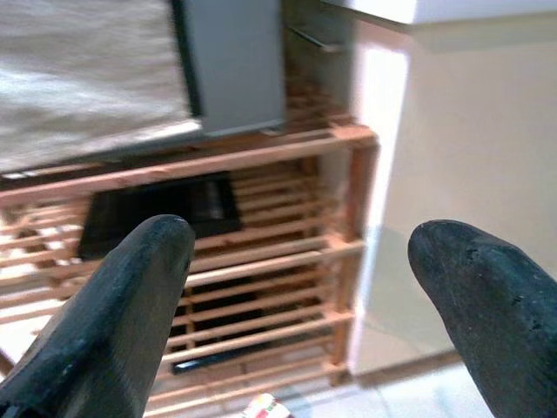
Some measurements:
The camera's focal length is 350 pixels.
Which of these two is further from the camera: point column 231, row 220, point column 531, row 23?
point column 231, row 220
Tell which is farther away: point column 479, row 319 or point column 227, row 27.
point column 227, row 27
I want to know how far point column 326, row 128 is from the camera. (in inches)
17.4
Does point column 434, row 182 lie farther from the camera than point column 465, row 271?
yep
